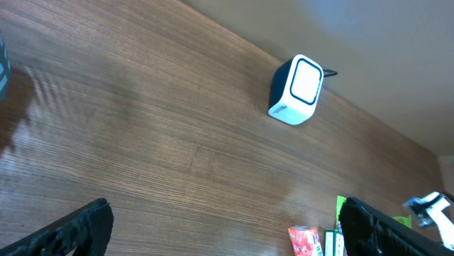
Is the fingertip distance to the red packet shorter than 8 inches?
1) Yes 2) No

2

